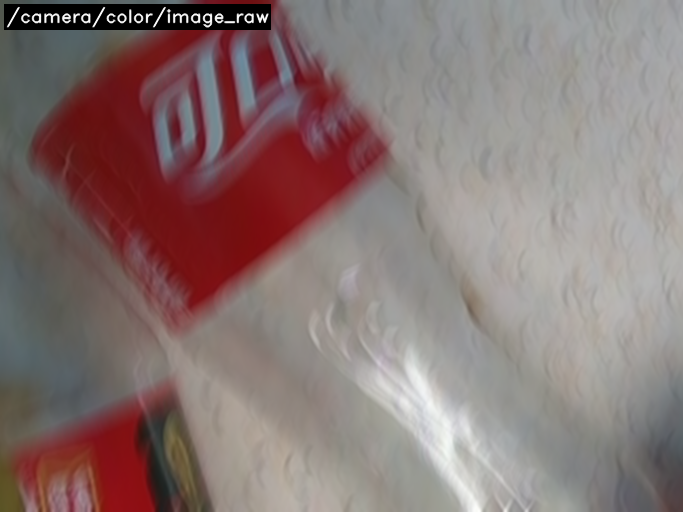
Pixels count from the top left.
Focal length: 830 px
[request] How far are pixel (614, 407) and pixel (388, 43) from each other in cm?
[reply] 12.8 centimeters
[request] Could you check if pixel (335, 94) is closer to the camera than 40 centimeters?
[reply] Yes
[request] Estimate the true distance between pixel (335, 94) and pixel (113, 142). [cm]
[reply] 4.4 centimeters
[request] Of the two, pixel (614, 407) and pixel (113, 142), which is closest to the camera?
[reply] Pixel (113, 142)
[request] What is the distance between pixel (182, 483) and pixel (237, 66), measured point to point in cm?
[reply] 7.6 centimeters
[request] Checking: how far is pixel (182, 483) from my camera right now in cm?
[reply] 15.0 centimeters
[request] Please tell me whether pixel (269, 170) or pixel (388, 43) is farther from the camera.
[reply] Pixel (388, 43)
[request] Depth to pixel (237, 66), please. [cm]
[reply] 15.5 centimeters
